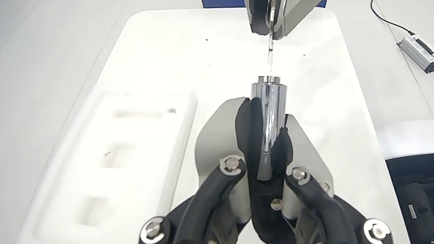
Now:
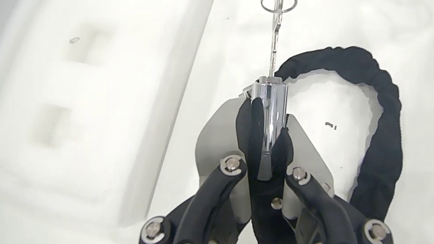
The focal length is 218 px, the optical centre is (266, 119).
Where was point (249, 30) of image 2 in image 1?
hidden
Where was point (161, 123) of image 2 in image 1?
[165, 200]
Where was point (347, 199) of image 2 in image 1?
hidden
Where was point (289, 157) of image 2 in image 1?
on the gripper
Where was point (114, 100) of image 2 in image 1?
[135, 189]
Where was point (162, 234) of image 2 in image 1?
on the gripper
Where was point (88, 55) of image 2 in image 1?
[116, 162]
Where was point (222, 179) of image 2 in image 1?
on the gripper
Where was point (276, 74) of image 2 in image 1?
hidden
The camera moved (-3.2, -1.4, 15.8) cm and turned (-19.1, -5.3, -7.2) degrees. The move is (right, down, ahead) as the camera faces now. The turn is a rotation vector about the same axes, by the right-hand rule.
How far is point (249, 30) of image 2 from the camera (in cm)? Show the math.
Match in image 1: hidden, so can't triangulate
Depth ≈ 24.9 cm
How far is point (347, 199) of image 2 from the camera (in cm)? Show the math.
Match in image 1: hidden, so can't triangulate
Depth ≈ 20.5 cm
